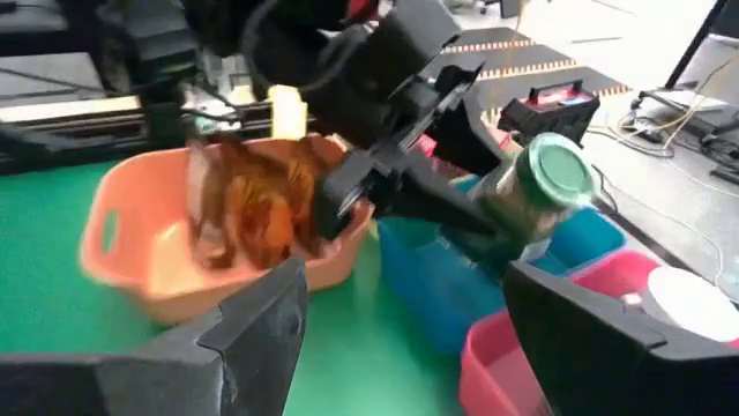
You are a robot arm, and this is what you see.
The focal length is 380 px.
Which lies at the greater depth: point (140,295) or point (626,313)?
Point (140,295) is farther.
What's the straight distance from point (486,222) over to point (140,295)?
approx 23.8 centimeters
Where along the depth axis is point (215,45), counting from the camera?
Roughly 27.6 centimeters from the viewpoint.
